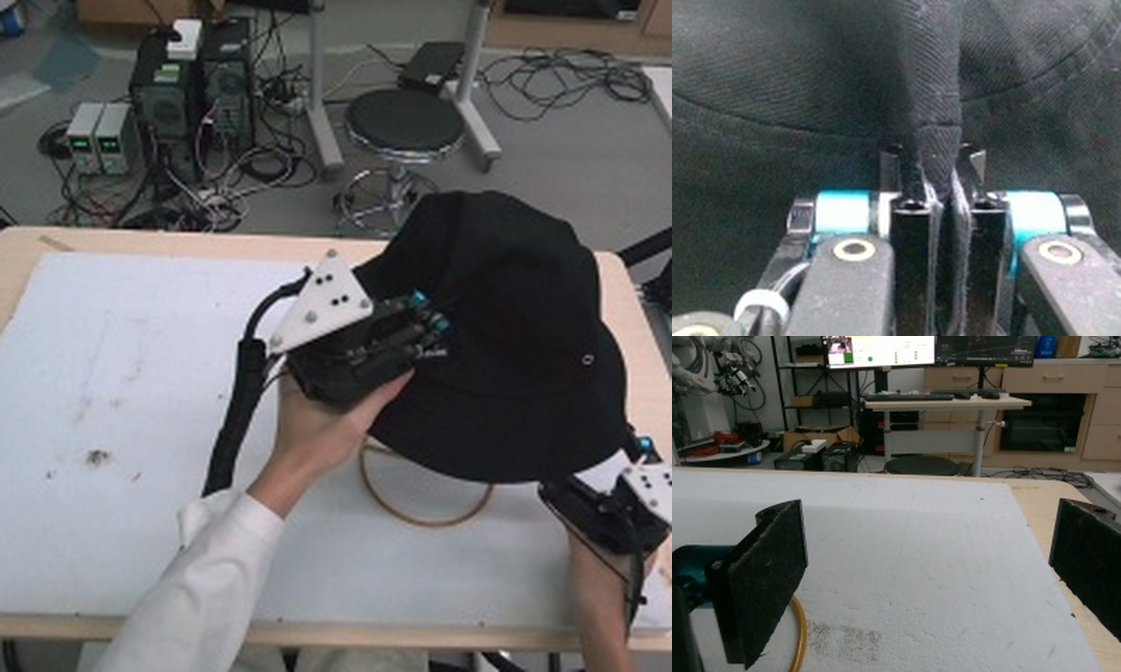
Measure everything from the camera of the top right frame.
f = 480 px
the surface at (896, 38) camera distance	3.7 inches
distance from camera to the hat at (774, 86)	4.1 inches
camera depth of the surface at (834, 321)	2.4 inches
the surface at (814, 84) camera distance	4.2 inches
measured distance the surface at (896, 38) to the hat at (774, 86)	1.2 inches
